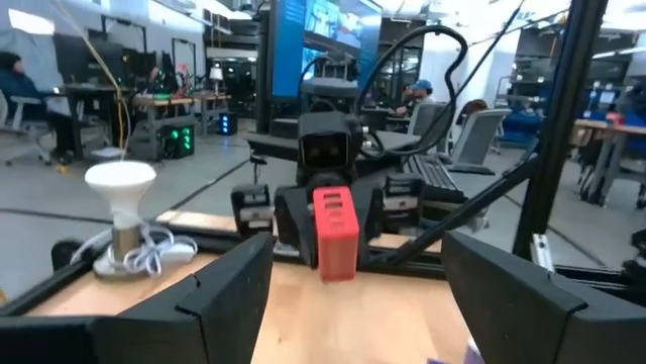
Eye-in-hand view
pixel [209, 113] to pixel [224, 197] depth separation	2.26 m
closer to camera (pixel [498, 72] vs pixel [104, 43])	pixel [104, 43]
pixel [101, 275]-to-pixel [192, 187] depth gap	2.98 m
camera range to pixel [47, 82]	3.72 m
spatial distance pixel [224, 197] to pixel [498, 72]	4.30 m
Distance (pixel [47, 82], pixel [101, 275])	4.50 m
